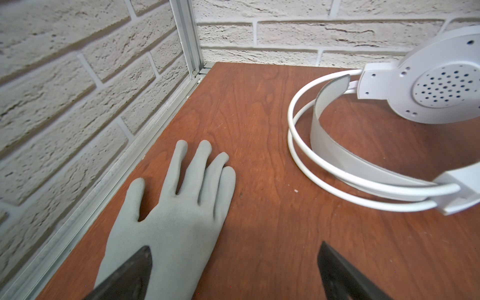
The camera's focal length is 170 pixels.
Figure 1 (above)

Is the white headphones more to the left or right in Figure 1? right
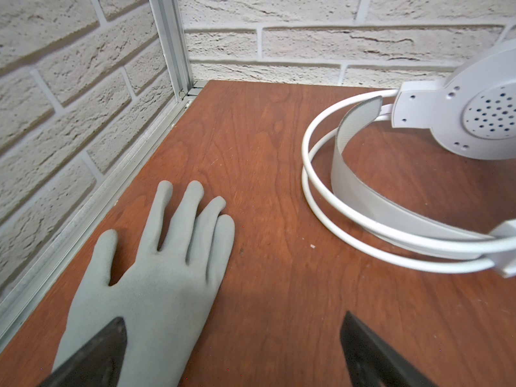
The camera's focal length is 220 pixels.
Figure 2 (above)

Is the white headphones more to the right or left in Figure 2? right
